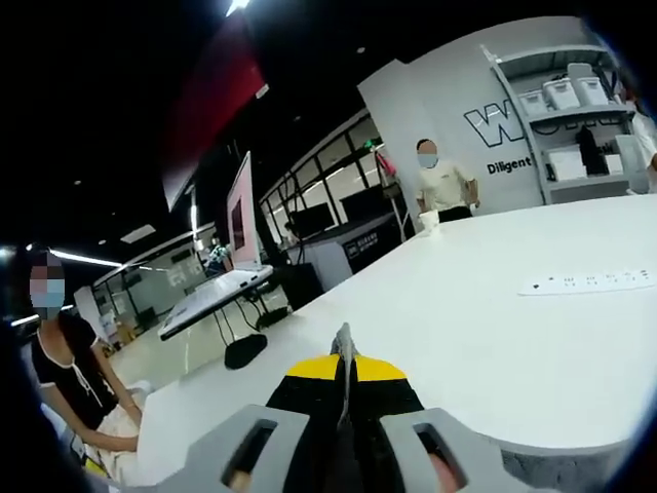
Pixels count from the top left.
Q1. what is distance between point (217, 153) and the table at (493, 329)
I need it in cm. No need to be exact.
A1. The distance is about 59cm.

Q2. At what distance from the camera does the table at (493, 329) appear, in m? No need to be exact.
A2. Looks like 0.20m.

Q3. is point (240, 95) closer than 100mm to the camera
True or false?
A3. False

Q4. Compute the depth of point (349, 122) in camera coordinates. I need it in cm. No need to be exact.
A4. Estimated at 336cm.

